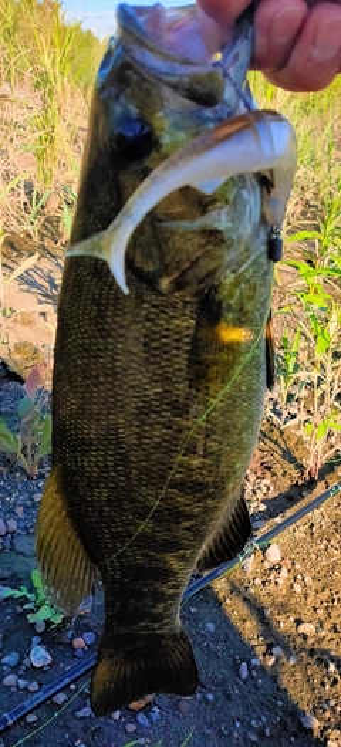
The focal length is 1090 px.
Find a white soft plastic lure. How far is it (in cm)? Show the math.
Position in the image: (206, 176)
Edges: (70, 256), (291, 128)
Span in pixels = sqrt((291 - 70)^2 + (256 - 128)^2) = 255 px
True span ≈ 10.8 cm
Distance from the camera = focal length * true span / span in pixels = 1090 * 10.8 / 255 = 46.2 cm
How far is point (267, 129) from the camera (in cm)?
47.0
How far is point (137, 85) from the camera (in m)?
0.53
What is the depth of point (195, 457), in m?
0.58
